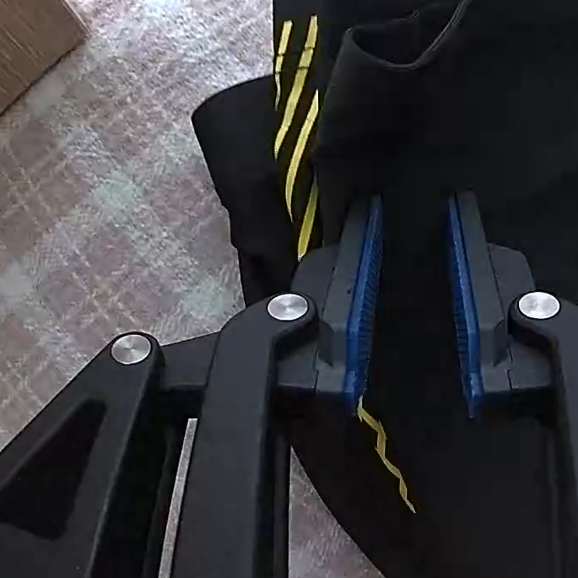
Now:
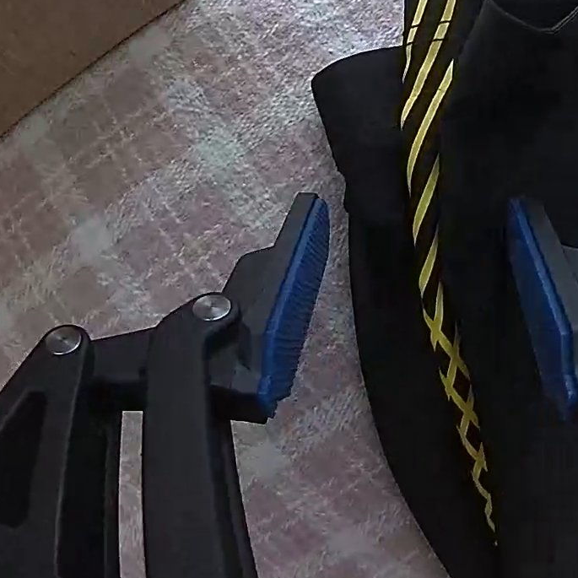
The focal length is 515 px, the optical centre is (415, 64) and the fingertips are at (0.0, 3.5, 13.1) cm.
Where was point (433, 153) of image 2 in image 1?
[309, 180]
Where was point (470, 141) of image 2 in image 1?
[345, 164]
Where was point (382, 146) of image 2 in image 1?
[255, 180]
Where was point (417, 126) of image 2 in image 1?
[290, 156]
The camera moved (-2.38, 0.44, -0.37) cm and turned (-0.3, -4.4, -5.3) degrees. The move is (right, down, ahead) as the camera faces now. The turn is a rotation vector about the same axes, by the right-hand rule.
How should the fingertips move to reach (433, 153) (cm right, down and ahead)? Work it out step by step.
In image 1: (309, 180)
Lens distortion: small
Without the rotation = (309, 180) rotated by (0.3, 4.4, 5.3) degrees = (340, 167)
Disparity in x = 340 − 433 = -93 px
Pixels from centre = 340 − 415 = -75 px
Depth = (focal length × move right − pixels from centre × move ahead) / disparity = (515 × (-2.38) − (-75) × (-0.37)) / (-93) = (-1225.7 − 27.75) / (-93) = -1253.45 / (-93) = 13.5 cm
Right of the camera = (x − centre x) × depth / focal length = (433 − 415) × 13.5 / 515 = 0.5 cm
Down from the camera = (y − centre y) × depth / focal length = (153 − 64) × 13.5 / 515 = 2.3 cm
From the fingertips = (right, down, depth) − fingertips = (0.5, 2.3, 13.5) − (0.0, 3.5, 13.1) = (0.5, -1.2, 0.4) cm
Would closing now pinch that exact spot? maybe
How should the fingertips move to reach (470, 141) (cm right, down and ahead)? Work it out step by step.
In image 1: (345, 164)
Lens distortion: small
Without the rotation = (345, 164) rotated by (0.3, 4.4, 5.3) degrees = (376, 155)
Disparity in x = 376 − 470 = -94 px
Pixels from centre = 376 − 415 = -39 px
Depth = (focal length × move right − pixels from centre × move ahead) / disparity = (515 × (-2.38) − (-39) × (-0.37)) / (-94) = (-1225.7 − 14.43) / (-94) = -1240.13 / (-94) = 13.2 cm
Right of the camera = (x − centre x) × depth / focal length = (470 − 415) × 13.2 / 515 = 1.4 cm
Down from the camera = (y − centre y) × depth / focal length = (141 − 64) × 13.2 / 515 = 2.0 cm
From the fingertips = (right, down, depth) − fingertips = (1.4, 2.0, 13.2) − (0.0, 3.5, 13.1) = (1.4, -1.5, 0.1) cm
Would closing now pinch that exact spot? maybe
